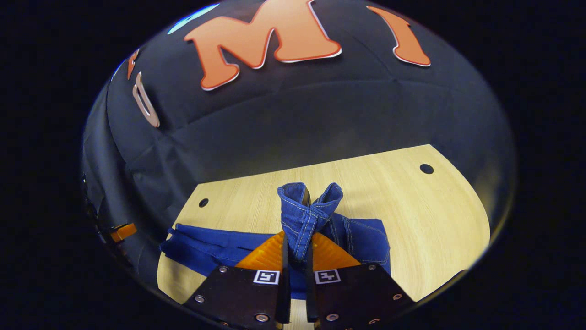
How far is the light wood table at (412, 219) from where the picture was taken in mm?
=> About 250 millimetres from the camera.
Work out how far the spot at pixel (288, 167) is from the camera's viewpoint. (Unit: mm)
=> That's 537 millimetres.
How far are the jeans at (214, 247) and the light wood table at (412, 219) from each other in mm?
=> That's roughly 519 millimetres.
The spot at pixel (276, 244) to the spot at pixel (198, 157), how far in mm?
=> That's roughly 556 millimetres.
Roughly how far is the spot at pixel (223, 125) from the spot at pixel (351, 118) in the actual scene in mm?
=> About 377 millimetres apart.
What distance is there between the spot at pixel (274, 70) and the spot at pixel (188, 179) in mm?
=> 683 millimetres
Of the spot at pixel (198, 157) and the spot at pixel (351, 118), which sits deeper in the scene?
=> That's the spot at pixel (198, 157).
